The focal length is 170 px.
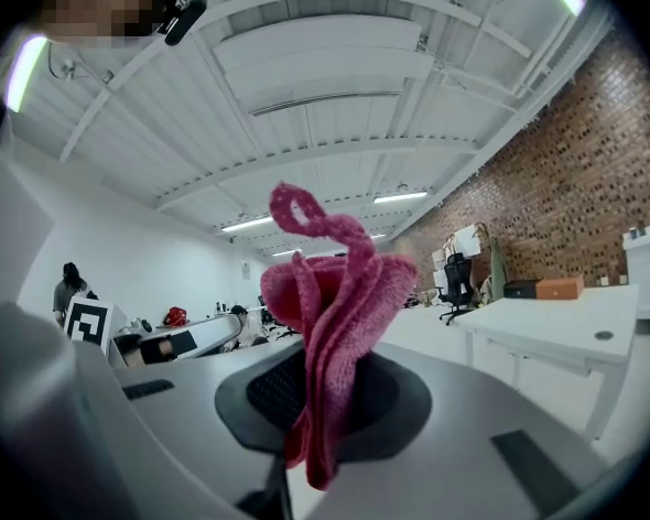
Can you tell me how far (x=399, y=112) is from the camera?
5.088 feet

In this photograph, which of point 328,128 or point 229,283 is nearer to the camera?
point 328,128

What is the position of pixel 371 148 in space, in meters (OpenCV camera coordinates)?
(0.660, -1.568, 2.007)

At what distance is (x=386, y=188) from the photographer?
3498 mm

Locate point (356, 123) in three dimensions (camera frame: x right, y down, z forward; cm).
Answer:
(40.1, -173.0, 172.3)

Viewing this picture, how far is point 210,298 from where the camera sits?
3.444 meters

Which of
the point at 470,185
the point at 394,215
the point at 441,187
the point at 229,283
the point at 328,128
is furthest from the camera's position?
the point at 394,215

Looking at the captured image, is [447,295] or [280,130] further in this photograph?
[447,295]

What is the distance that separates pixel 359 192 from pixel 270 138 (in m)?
2.328

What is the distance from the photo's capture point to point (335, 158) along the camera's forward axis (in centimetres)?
210.8

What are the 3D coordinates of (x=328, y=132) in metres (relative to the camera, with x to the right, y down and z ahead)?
(0.050, -1.662, 1.835)

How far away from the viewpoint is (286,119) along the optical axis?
1.532 m

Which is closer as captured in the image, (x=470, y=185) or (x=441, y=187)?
(x=470, y=185)

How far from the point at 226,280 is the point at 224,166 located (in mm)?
3120

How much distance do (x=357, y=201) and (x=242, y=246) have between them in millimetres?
3949

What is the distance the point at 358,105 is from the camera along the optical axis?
1444mm

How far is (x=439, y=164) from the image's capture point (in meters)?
2.622

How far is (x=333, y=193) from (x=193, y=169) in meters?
2.638

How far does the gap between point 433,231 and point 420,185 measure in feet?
4.295

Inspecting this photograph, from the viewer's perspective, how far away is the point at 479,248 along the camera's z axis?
6.976 feet

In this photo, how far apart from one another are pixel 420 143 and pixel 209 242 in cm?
491.9

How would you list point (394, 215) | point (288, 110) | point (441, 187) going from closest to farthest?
1. point (288, 110)
2. point (441, 187)
3. point (394, 215)

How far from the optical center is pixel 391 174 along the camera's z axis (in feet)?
9.663
